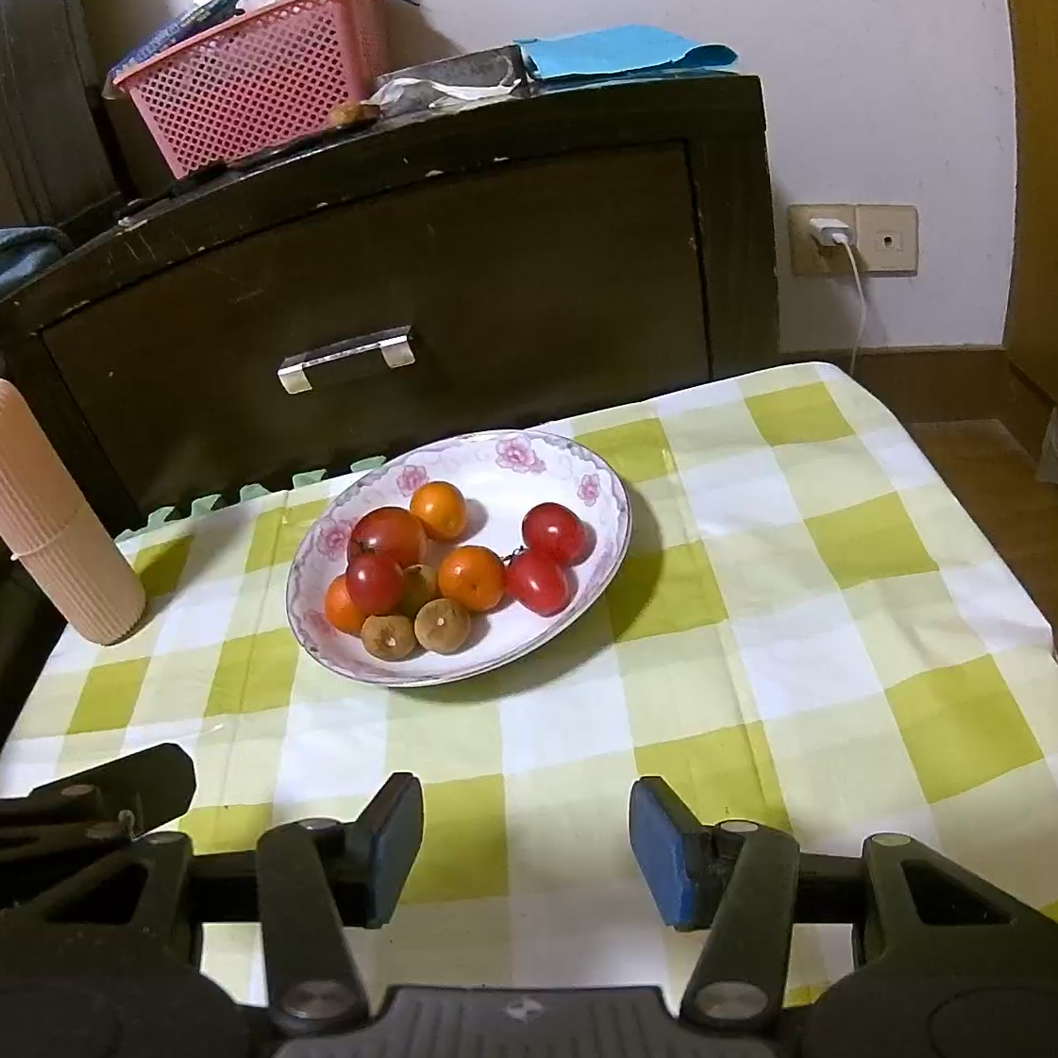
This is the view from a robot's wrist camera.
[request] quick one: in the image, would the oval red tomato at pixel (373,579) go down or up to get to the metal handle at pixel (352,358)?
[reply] up
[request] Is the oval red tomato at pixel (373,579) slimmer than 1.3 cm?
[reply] no
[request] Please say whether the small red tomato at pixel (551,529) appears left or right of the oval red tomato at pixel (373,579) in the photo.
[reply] right
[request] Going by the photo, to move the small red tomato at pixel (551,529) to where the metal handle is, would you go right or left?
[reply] left
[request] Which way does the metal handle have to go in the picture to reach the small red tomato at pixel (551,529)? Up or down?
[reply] down
